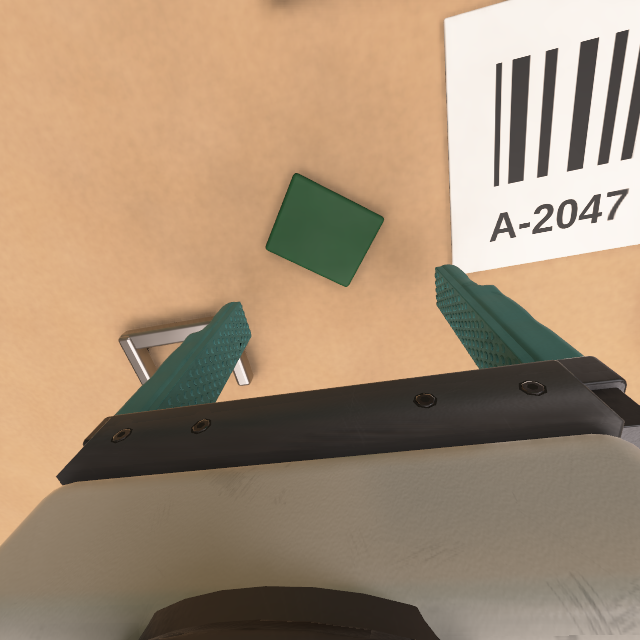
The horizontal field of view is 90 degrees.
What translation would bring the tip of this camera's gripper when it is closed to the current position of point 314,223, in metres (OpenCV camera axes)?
(-0.013, -0.049, 0.009)

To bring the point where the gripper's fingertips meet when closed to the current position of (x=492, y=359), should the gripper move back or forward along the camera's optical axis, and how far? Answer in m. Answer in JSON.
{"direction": "back", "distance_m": 0.076}

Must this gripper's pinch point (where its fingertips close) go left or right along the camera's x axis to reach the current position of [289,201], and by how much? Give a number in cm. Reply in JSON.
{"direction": "left", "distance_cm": 2.8}

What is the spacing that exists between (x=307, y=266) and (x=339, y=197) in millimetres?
46

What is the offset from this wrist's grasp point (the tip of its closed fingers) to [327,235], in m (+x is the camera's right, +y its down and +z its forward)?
(-0.005, -0.043, 0.011)

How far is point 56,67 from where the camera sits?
172 millimetres

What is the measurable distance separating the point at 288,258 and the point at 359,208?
0.053 meters

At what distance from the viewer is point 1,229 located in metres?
0.214

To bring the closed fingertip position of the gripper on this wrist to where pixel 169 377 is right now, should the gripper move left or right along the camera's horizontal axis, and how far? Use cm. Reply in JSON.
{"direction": "left", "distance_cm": 6.6}

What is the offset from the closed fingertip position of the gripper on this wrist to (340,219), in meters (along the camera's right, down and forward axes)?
(0.002, -0.051, 0.007)

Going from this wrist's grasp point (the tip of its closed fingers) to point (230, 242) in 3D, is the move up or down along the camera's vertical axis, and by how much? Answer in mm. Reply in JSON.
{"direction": "up", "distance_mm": 41}

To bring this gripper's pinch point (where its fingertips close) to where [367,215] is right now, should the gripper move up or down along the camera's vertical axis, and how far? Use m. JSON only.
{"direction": "up", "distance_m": 0.053}

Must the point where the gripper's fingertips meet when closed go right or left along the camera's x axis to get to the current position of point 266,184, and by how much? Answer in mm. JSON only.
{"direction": "left", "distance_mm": 42}

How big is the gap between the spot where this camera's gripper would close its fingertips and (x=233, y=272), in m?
0.079

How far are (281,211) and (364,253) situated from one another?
5.7cm

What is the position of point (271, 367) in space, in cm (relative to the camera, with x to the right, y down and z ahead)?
(-3.8, 3.7, 24.8)

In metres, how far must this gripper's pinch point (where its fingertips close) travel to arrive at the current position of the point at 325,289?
0.035

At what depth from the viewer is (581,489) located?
4.4 cm

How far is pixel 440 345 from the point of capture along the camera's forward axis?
0.755ft

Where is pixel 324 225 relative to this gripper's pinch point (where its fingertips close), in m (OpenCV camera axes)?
(-0.007, -0.048, 0.009)
